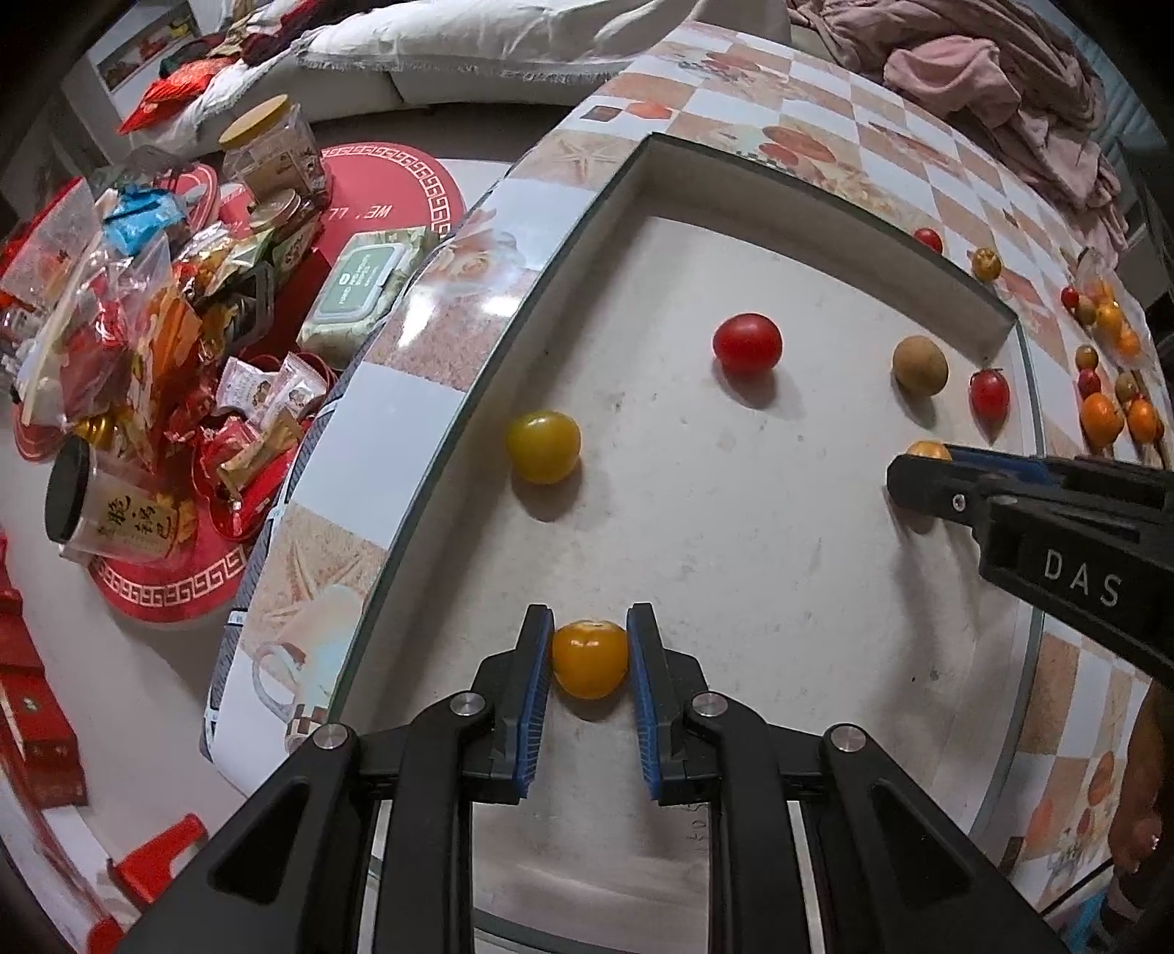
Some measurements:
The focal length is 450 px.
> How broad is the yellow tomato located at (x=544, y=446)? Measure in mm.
22 millimetres.
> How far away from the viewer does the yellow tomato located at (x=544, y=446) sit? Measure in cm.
12.6 centimetres.
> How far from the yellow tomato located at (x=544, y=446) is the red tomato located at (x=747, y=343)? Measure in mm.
75 millimetres.
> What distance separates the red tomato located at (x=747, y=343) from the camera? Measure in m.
0.137 metres.
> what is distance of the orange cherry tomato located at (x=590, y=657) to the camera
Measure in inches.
4.3 inches.
